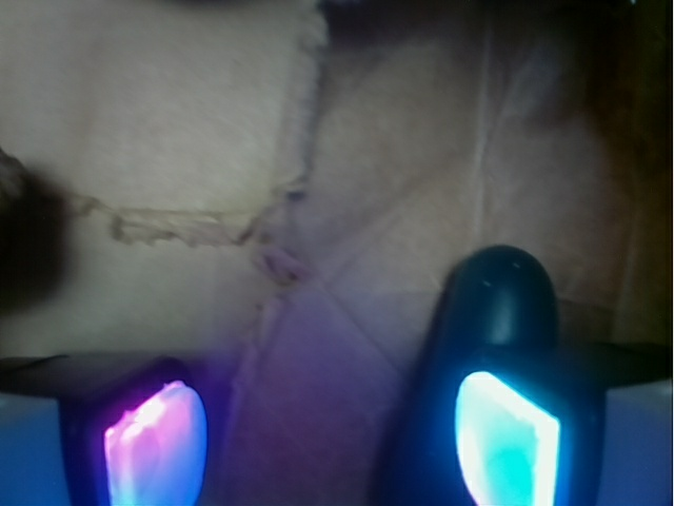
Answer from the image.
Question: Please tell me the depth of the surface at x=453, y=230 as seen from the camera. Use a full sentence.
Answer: The scene depth at the surface at x=453, y=230 is 8.2 centimeters.

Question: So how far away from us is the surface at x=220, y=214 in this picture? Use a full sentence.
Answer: Looking through the camera, the surface at x=220, y=214 is about 7.1 centimeters away.

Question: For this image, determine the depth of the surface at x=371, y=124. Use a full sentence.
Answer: From where the picture was taken, the surface at x=371, y=124 is about 7.5 centimeters away.

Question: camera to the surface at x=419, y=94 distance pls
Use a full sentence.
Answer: From the lens, the surface at x=419, y=94 is about 7.7 centimeters away.

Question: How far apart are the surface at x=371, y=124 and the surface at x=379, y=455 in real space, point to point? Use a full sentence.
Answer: Between the surface at x=371, y=124 and the surface at x=379, y=455, the distance is 7.6 centimeters.

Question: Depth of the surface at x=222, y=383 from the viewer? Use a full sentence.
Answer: The scene depth at the surface at x=222, y=383 is 7.2 centimeters.

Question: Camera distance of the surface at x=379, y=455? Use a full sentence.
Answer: From the lens, the surface at x=379, y=455 is about 8.1 centimeters away.

